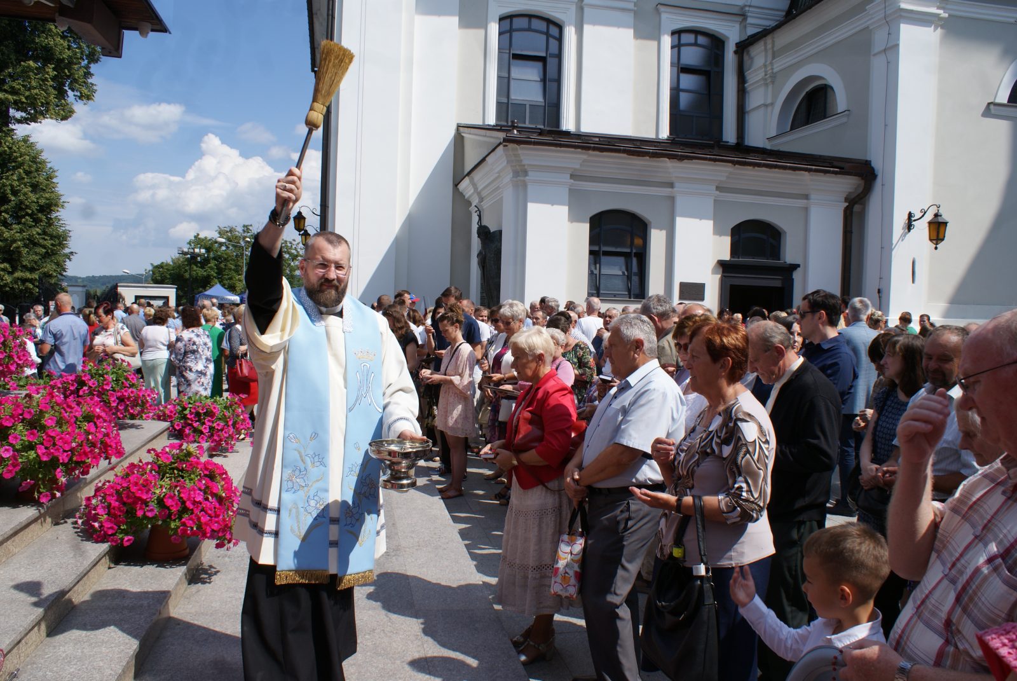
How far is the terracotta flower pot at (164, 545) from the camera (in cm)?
480.1
